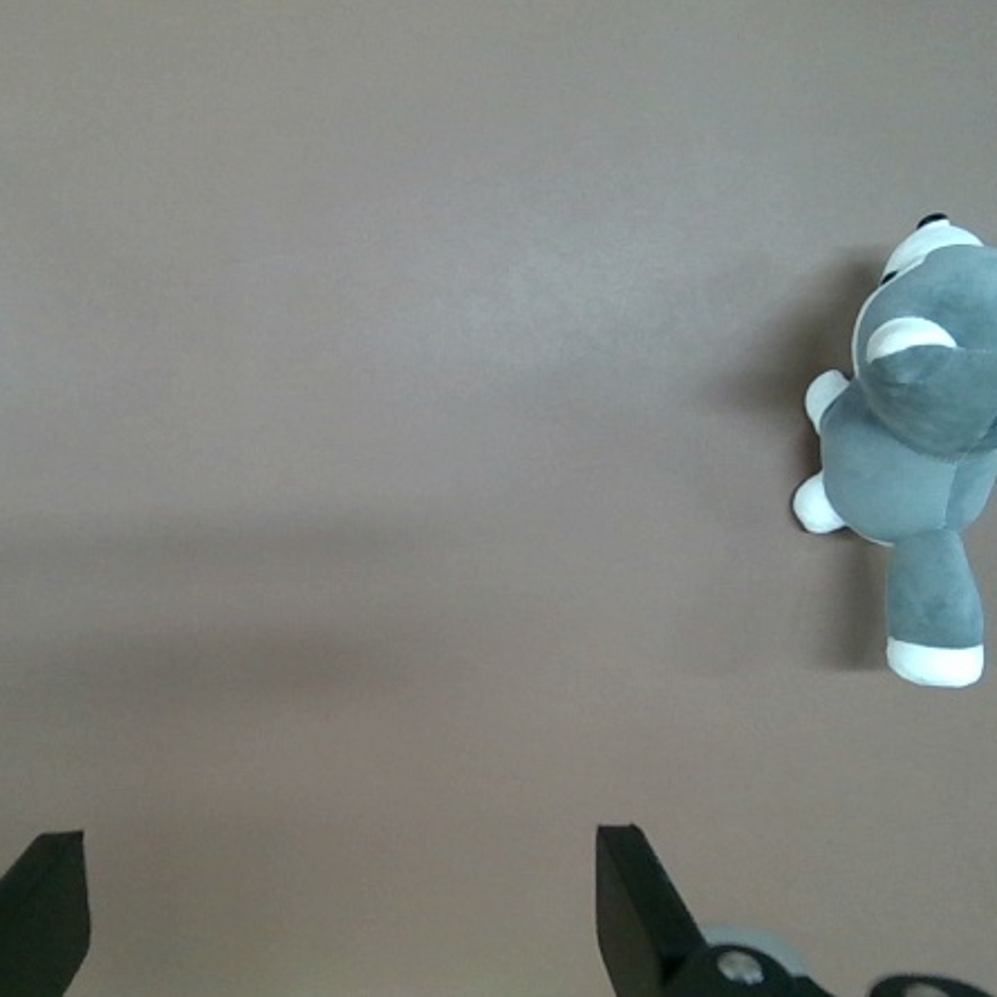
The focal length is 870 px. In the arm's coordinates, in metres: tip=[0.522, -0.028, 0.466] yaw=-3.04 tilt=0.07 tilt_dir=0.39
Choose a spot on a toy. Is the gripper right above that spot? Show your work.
Toy: at (973, 339)
Spot straight below the gripper: (422, 522)
Offset right in the picture ≈ 0.292 m
Offset up in the picture ≈ 0.114 m
Picture right, in the arm's axes = (cos(yaw), sin(yaw)) = (cos(-3.04), sin(-3.04)) = (-0.995, -0.101)
Picture up, in the arm's axes = (-sin(yaw), cos(yaw)) = (0.101, -0.995)
Move = offset right × picture right + offset up × picture up = 0.292 × (-0.995, -0.101) + 0.114 × (0.101, -0.995) = (-0.279, -0.143) m
New position = tip + move = (0.522, -0.028) + (-0.279, -0.143) = (0.243, -0.171) m
Distance to move = √((-0.279)² + (-0.143)²) = 0.314 m
Lined up (within 0.02 m)? 0.314 ≥ 0.02, so no
